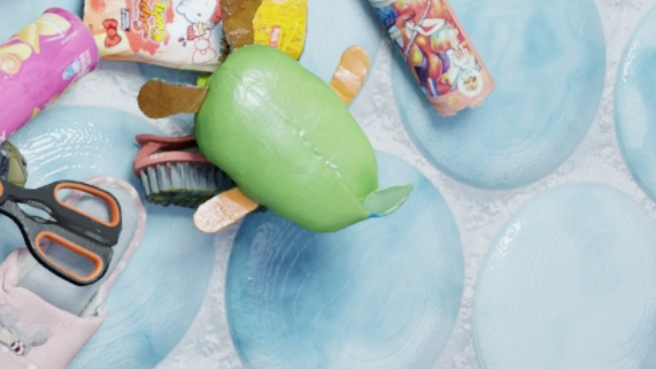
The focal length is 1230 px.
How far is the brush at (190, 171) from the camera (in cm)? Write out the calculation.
Opposite edges: (134, 174), (227, 174)
Actual size across the line of sight: about 8.7 cm
Size in the image = 227 - 134 = 93 px
Distance = focal length * actual size / size in the image = 1230 * 8.7 / 93 = 115.1 cm
